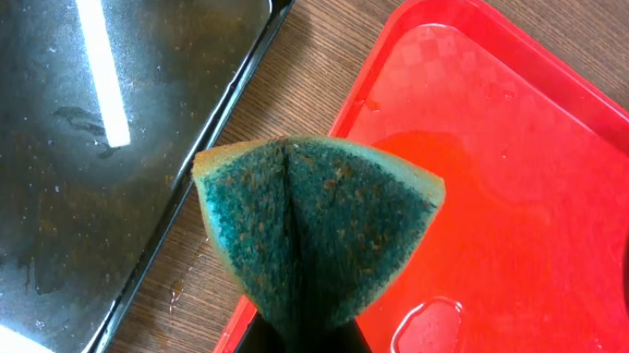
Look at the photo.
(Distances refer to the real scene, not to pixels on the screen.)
Checking: how far is the spot at pixel (248, 321) from the spot at pixel (77, 259)? Estimated: 9.3 centimetres.
How far does the spot at pixel (200, 293) lie from the point of view of this shot? About 19.1 centimetres from the camera.
I need to know which is nearer the camera, the spot at pixel (468, 99) or the spot at pixel (241, 43). The spot at pixel (241, 43) is the nearer one.
Can you tell me which is farther away, the spot at pixel (388, 266) or the spot at pixel (77, 259)? The spot at pixel (77, 259) lies farther out.
What is the depth value of the spot at pixel (338, 319)? 7.1 centimetres from the camera.
Find the depth of the spot at pixel (248, 321). About 19.4 centimetres from the camera.
